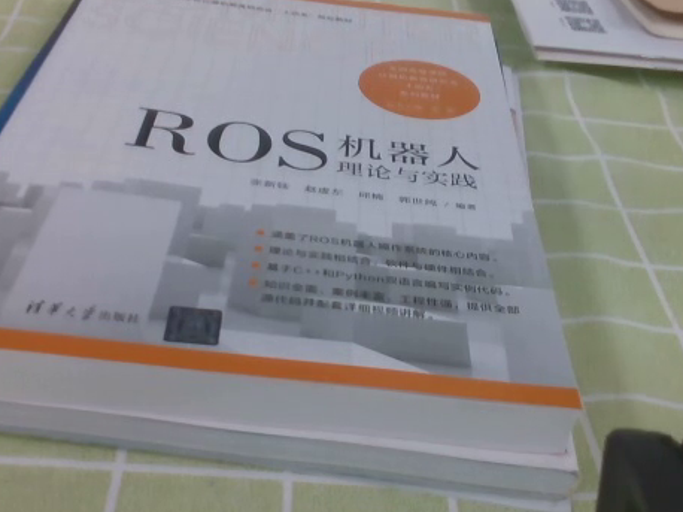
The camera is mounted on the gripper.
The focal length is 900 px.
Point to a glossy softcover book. x=306, y=191
